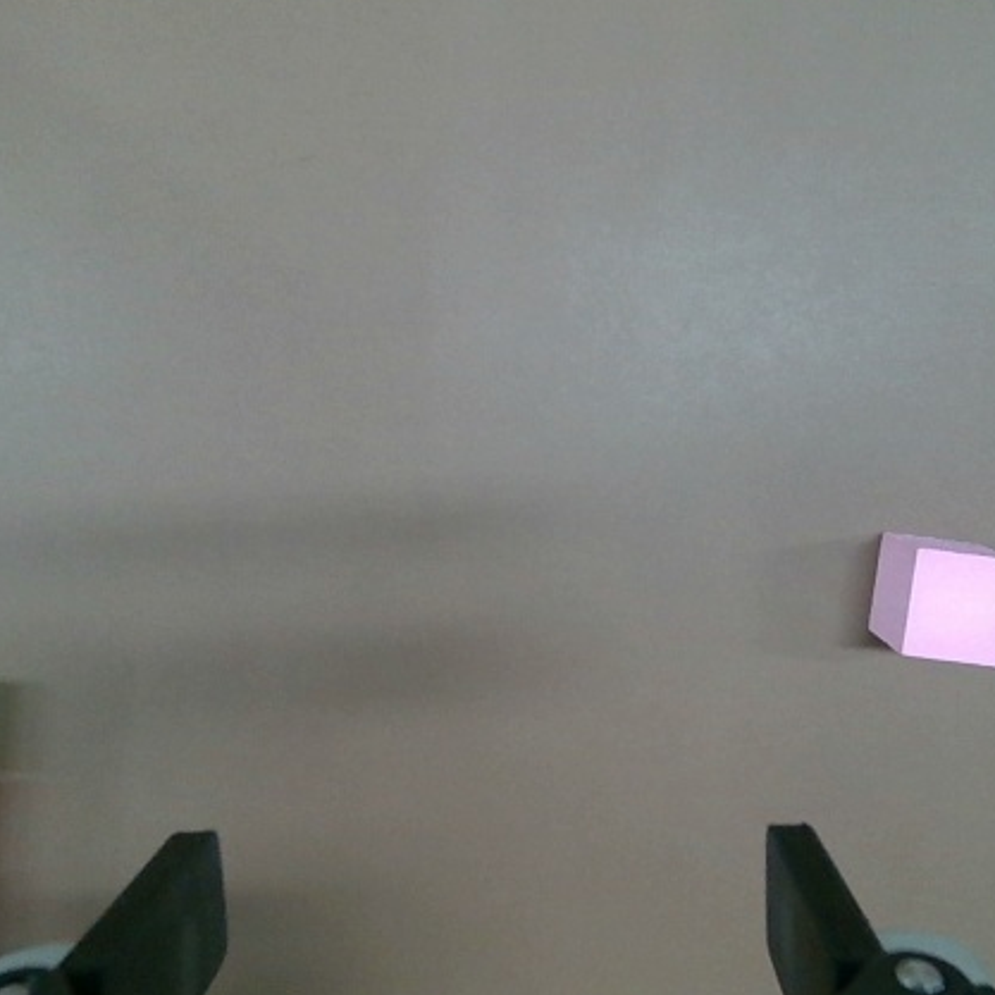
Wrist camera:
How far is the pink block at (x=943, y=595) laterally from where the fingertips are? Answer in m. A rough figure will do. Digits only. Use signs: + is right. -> 0.23
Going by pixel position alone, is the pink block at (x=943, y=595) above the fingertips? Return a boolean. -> True
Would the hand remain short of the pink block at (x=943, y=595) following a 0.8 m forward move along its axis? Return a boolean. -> False
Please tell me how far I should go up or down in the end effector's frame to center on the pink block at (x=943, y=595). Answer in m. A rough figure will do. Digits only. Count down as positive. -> 0.03
